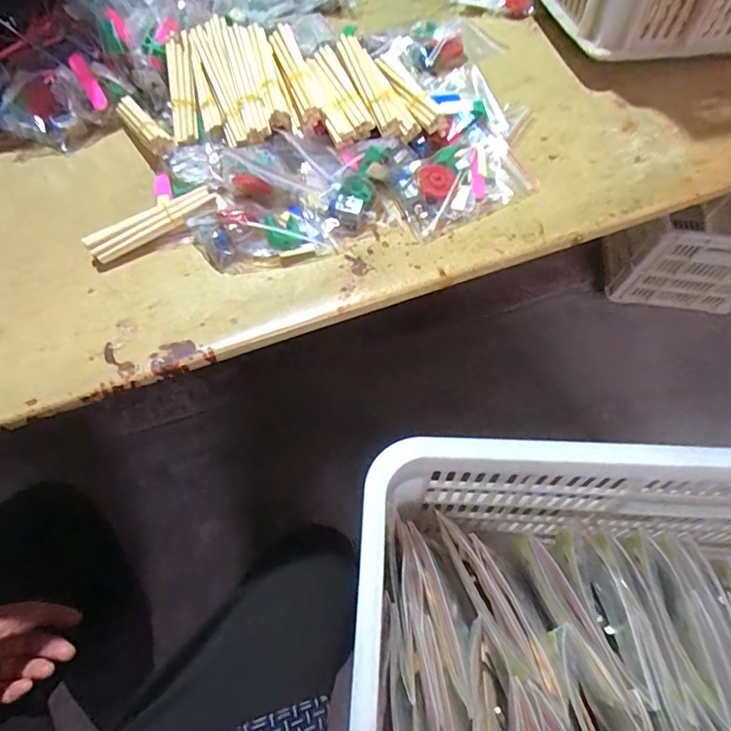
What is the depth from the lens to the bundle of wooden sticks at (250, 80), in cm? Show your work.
Opposite edges: (218, 17), (264, 139)
Real span parallel to the image plane ≈ 11.3 cm
Span in pixels = √((264 - 218)² + (139 - 17)²) = 130 px
Focal length ≈ 500 px
Depth = focal length × real span / span in pixels = 500 × 11.3 / 130 = 43.5 cm
